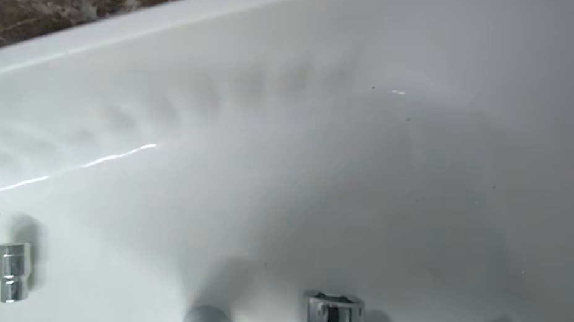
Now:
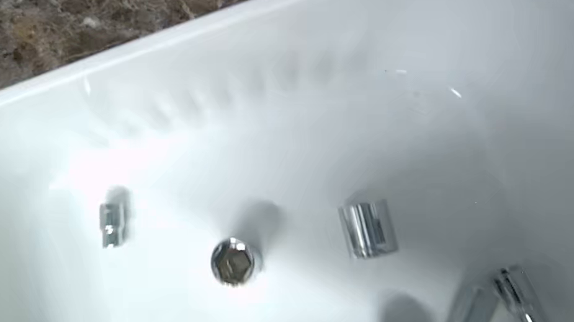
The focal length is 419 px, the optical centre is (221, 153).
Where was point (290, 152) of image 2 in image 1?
[248, 186]
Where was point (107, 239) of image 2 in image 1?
[6, 292]
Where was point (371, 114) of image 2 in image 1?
[351, 143]
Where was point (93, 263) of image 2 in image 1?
out of view
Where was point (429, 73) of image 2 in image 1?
[426, 95]
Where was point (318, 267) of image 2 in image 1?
out of view
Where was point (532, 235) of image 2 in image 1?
[534, 310]
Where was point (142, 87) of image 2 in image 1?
[47, 98]
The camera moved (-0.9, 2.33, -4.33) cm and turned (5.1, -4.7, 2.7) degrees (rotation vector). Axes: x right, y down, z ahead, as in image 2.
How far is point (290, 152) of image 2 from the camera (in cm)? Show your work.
Match in image 1: (248, 186)
Lens distortion: small
With the camera's turn undone = (248, 186) rotated by (-5.1, 4.7, -2.7) degrees = (286, 222)
Parallax in y = 222 - 152 = 70 px
Pixels from centre = 222 - 153 = 69 px
Depth = (focal length * move down - pixels from centre * move ahead) / parallax = (419 * 2.33 - 69 * (-4.33)) / 70 = (976.27 - (-298.77)) / 70 = 1275.04 / 70 = 18.2 cm
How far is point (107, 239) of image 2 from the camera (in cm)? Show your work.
Match in image 1: (6, 292)
Lens distortion: small, but non-square pixels can throw off triangulation
Depth ~ 19.3 cm
